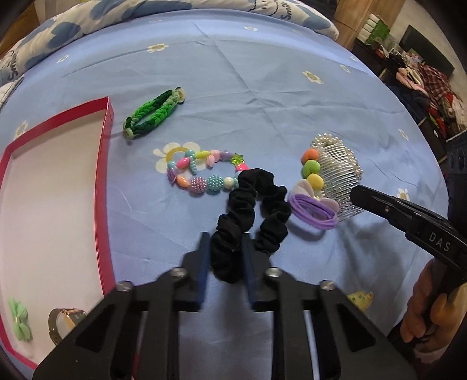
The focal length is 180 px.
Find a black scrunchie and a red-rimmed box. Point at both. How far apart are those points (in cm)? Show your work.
Black scrunchie: pixel (251, 198), depth ≈ 13.3 cm
Red-rimmed box: pixel (100, 181), depth ≈ 12.3 cm
Difference in the image plane ≈ 12.3 cm
Depth difference = 13.3 − 12.3 = 1.0 cm
Total distance = √(difference in the image plane² + depth difference²) = √(12.3² + 1.0²) = 12.3 cm
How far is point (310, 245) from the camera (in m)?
0.140
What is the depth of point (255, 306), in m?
0.068
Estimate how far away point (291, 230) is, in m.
0.144
